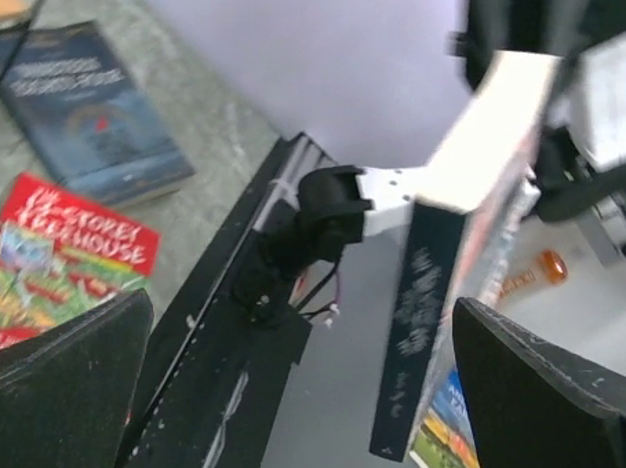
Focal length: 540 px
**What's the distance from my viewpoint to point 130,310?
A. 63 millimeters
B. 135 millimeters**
B

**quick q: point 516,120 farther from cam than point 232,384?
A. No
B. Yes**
A

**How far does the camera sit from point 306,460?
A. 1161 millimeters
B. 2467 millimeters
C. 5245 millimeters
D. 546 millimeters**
D

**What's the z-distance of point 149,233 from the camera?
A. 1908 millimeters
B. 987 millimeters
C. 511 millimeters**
C

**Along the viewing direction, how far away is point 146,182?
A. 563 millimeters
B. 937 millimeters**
A

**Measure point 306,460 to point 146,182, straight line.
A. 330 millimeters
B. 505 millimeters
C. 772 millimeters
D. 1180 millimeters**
A

